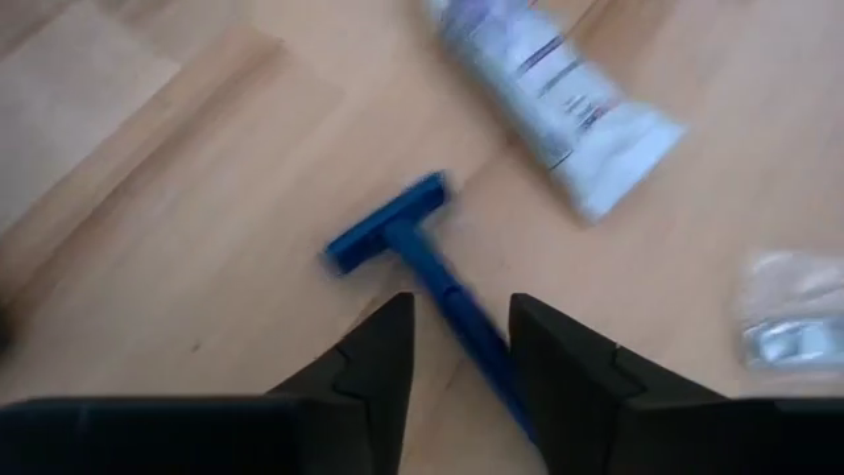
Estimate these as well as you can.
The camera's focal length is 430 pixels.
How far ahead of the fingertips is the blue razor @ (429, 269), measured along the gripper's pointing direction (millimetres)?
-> 10 mm
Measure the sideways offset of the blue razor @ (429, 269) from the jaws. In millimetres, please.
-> left: 9 mm
